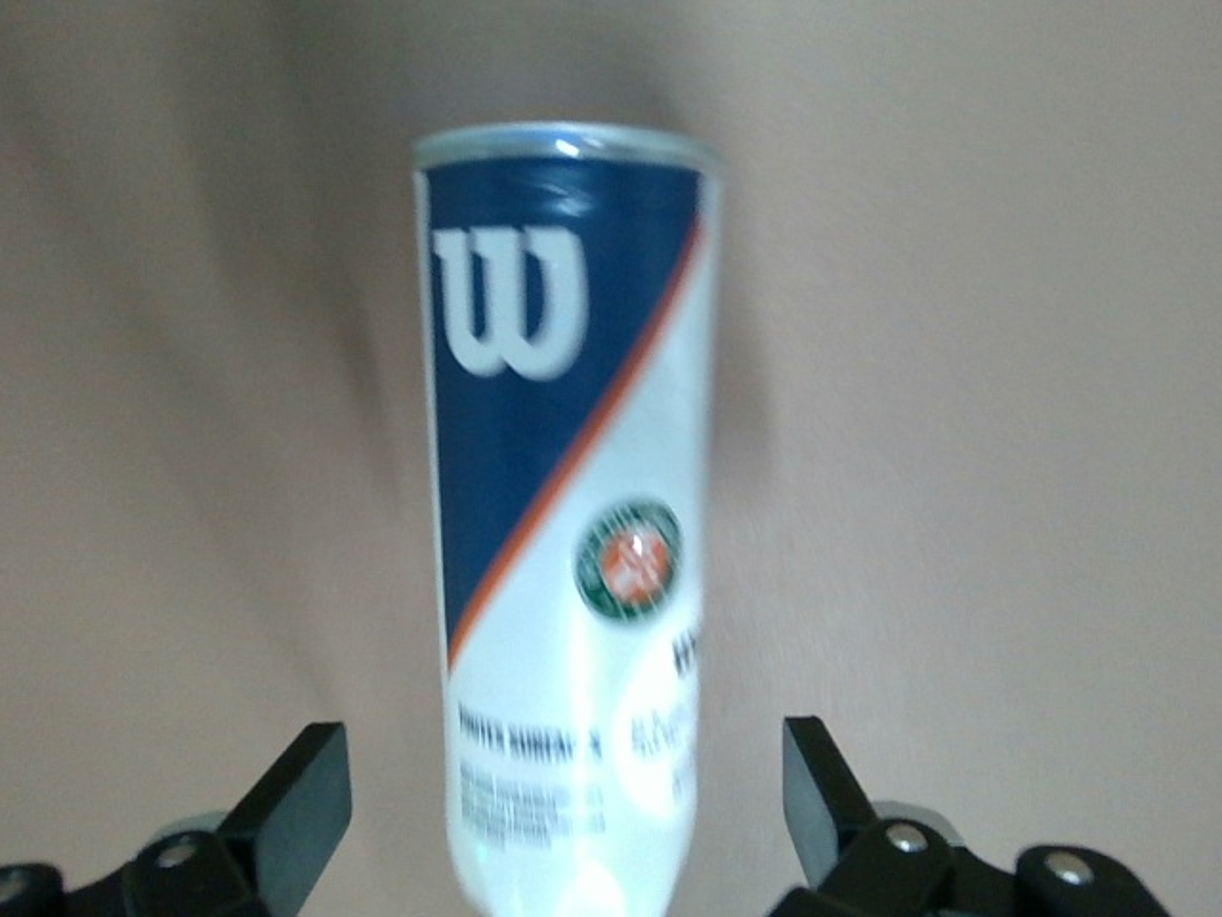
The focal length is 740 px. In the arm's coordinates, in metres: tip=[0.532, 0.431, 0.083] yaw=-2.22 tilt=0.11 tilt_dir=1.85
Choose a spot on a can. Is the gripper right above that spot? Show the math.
Can: at (566, 237)
Going straight down, the gripper lands at: (567, 730)
Gap right in the image ≈ 0.003 m
Gap up in the image ≈ 0.104 m
Image right, in the arm's axes = (cos(yaw), sin(yaw)) = (cos(-2.22), sin(-2.22)) = (-0.605, -0.797)
Image up, in the arm's axes = (-sin(yaw), cos(yaw)) = (0.797, -0.605)
Move = gap right × image right + gap up × image up = 0.003 × (-0.605, -0.797) + 0.104 × (0.797, -0.605) = (0.081, -0.065) m
New position = tip + move = (0.532, 0.431) + (0.081, -0.065) = (0.613, 0.366) m
Length of the move = √(0.081² + (-0.065)²) = 0.104 m
Lined up (within 0.02 m)? 0.104 ≥ 0.02, so no
